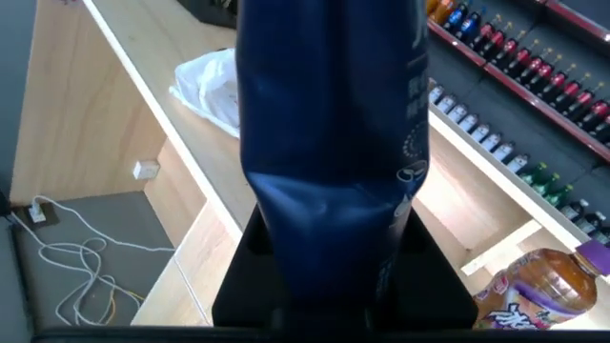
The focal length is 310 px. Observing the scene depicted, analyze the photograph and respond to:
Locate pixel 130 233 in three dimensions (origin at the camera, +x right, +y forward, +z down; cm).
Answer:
(-76.3, 135.9, 27.5)

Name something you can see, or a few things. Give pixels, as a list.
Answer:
- pouch (328, 143)

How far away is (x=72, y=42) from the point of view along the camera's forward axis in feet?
2.932

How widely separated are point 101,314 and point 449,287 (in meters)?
1.366

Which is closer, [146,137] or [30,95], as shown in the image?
[30,95]

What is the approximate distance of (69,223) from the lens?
126.3cm

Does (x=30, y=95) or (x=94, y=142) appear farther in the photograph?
(x=94, y=142)

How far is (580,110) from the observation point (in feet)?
5.354

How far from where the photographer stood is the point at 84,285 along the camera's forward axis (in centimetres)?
113.9

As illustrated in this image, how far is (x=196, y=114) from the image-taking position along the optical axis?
45.8cm

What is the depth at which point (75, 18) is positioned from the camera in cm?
85.7

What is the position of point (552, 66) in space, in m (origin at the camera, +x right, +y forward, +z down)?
(1.340, 1.695, -0.569)

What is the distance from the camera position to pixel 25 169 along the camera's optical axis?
1.106 metres

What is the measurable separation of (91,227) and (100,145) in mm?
361

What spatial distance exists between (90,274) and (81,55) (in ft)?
2.591

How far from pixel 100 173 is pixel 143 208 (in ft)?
0.844

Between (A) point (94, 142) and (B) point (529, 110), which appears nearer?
(A) point (94, 142)

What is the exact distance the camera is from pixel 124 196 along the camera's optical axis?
1469 millimetres
